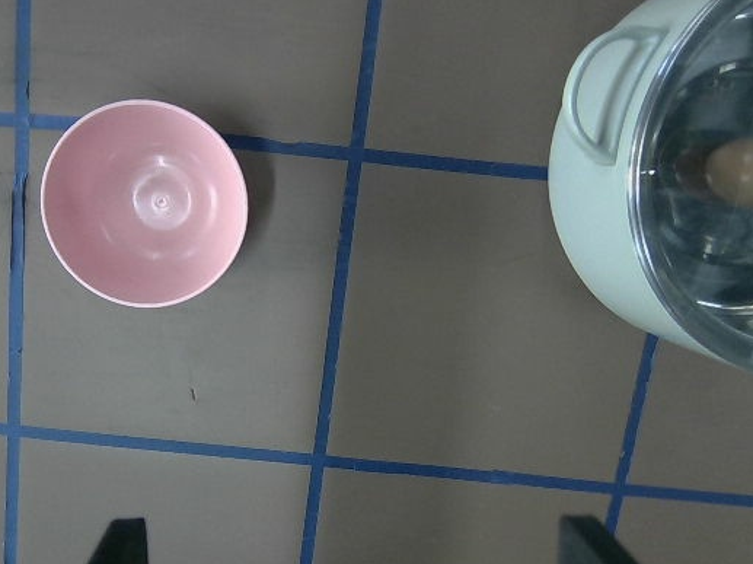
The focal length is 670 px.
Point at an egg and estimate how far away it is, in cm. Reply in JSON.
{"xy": [731, 171], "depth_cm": 42.9}
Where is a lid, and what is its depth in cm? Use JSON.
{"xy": [695, 150], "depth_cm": 43.3}
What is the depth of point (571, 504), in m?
0.535
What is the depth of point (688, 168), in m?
0.436
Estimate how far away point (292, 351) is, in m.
0.512
